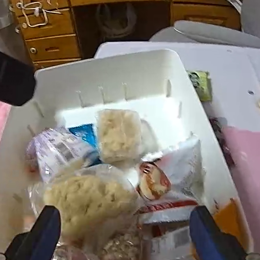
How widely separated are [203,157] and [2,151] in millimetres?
243

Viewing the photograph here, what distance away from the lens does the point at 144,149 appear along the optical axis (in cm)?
35.4

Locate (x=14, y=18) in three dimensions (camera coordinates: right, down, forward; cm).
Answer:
(-66.6, -65.9, 125.3)

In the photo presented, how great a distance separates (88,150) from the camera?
11.82 inches

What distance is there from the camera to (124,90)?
414 millimetres

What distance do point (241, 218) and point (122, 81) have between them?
0.286 meters

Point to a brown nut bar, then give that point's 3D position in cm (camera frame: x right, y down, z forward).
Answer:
(119,247), at (-1.0, 11.4, 22.6)

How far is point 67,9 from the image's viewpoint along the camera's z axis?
1.153m

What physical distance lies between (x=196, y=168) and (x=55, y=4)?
1181 mm

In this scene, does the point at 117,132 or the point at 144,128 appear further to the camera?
the point at 144,128

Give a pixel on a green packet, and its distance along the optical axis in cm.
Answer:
[200,79], 42.9 cm

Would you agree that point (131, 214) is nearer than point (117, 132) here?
Yes

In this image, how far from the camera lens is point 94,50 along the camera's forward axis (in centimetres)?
151.1

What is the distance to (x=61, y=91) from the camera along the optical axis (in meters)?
0.404

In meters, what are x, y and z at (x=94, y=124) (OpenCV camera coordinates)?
(-0.052, -0.008, 0.366)

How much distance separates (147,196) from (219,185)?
0.244 ft

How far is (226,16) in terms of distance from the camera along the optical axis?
1065 millimetres

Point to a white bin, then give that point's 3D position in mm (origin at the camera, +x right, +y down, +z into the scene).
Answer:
[116, 66], at (-21, -99, 385)

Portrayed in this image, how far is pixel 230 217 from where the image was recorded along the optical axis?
0.192 metres

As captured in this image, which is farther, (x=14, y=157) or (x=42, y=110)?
(x=42, y=110)
